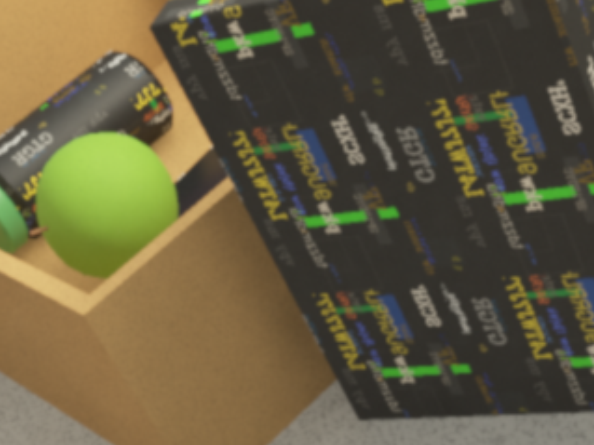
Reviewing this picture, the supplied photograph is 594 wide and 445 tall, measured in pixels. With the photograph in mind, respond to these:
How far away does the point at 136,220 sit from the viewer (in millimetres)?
794

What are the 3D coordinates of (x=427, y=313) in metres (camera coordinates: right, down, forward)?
(0.054, 0.038, 0.616)

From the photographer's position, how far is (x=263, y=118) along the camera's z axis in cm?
57.6

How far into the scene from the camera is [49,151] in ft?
2.987

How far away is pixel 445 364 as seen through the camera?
2.076ft

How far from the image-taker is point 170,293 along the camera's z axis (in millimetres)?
639

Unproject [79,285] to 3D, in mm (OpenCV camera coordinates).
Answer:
(-129, 38, 872)

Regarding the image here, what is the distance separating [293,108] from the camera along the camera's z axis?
56.8 cm

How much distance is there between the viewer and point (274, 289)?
67.4cm

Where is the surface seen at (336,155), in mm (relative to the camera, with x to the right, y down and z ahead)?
(15, -26, 576)

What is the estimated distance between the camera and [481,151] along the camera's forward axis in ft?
1.806

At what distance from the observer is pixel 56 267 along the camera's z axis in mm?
900
